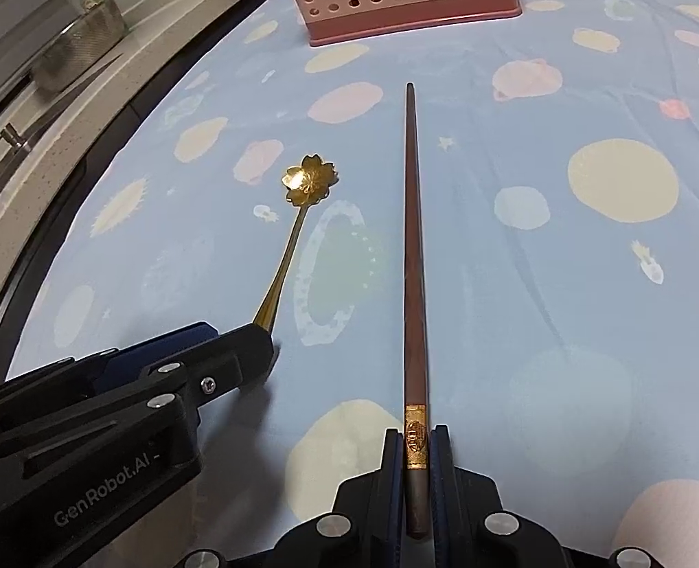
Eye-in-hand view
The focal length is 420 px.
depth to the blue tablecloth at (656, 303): 12 centimeters.
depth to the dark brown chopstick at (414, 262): 16 centimeters.
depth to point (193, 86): 39 centimeters.
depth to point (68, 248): 31 centimeters.
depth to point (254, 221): 21 centimeters.
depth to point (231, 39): 47 centimeters.
